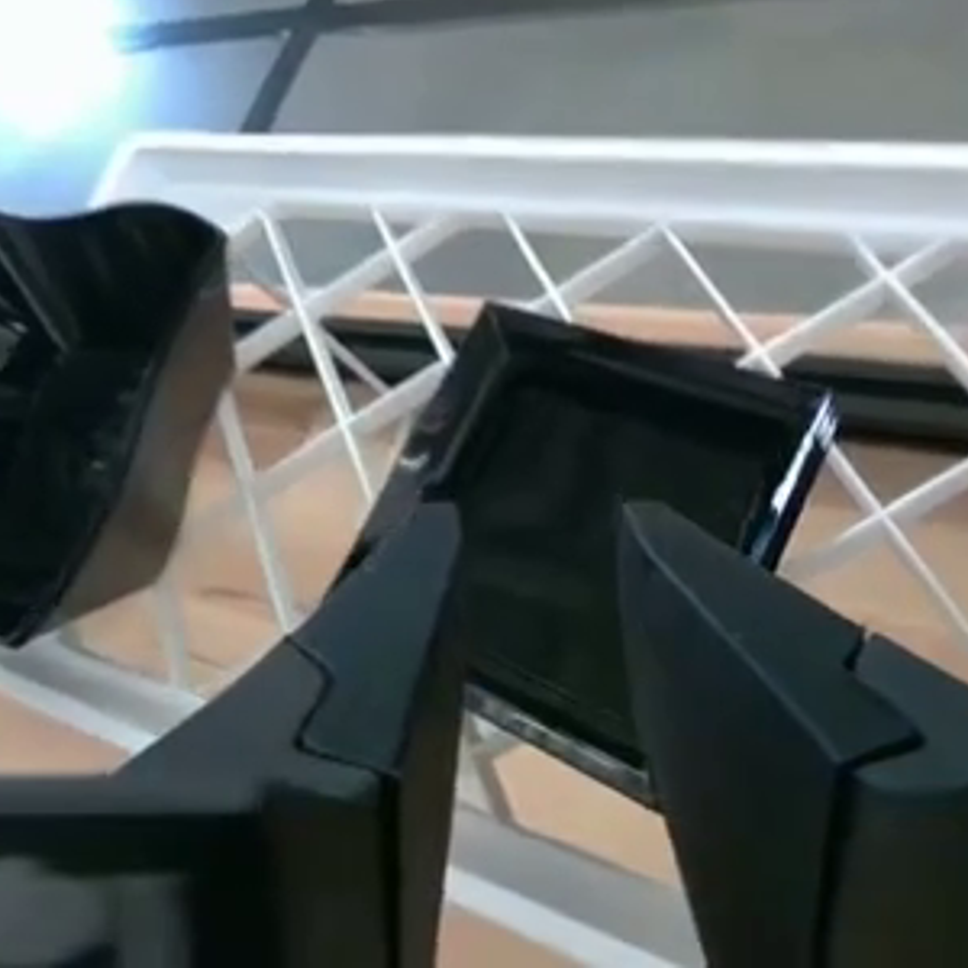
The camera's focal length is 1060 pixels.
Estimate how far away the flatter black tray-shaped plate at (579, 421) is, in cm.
16.7
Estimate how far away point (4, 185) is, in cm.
224.3
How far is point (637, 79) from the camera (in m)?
1.60
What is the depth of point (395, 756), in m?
0.06
